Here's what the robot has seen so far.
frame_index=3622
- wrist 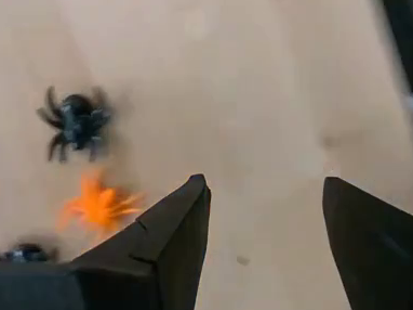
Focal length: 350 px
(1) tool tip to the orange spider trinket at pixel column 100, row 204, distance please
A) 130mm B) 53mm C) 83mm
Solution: C
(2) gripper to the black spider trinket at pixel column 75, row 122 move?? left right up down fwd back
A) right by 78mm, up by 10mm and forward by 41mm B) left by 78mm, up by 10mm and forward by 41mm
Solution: B
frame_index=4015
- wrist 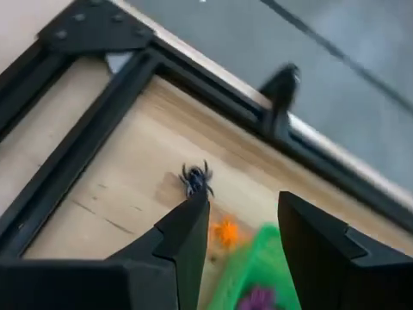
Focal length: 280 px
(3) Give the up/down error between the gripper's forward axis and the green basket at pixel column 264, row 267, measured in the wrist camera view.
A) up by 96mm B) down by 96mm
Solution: B
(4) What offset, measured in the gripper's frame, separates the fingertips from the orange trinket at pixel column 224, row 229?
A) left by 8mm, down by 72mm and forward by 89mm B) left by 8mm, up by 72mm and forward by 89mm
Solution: A
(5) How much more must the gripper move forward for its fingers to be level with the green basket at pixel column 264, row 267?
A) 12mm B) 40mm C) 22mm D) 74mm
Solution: D
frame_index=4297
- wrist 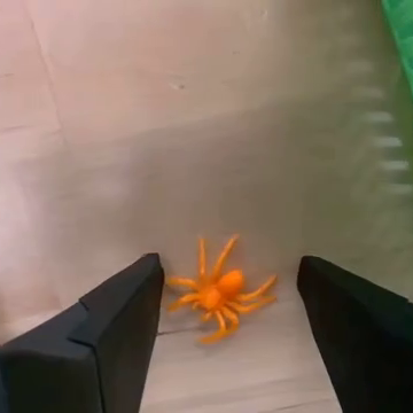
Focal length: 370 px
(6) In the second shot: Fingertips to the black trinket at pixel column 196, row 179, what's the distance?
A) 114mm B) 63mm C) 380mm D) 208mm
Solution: A
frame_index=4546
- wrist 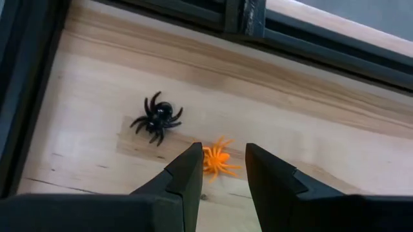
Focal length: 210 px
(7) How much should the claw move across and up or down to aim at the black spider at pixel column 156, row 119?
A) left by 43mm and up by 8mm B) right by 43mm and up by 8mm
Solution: A
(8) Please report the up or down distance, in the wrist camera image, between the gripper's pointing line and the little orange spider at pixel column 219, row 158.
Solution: down by 19mm
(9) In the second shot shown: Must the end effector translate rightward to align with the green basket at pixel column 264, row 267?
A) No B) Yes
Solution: B
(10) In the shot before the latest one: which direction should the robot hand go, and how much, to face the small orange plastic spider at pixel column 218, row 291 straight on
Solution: left by 6mm and down by 1mm
